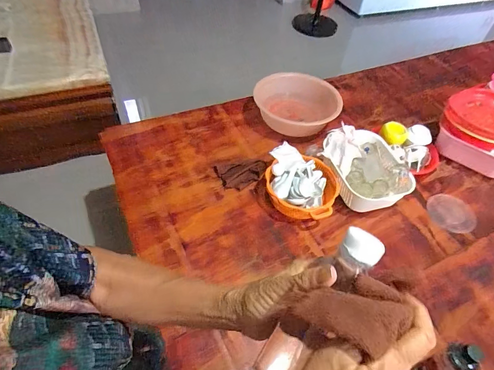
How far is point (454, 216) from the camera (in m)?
1.013
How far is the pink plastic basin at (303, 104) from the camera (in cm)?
124.5
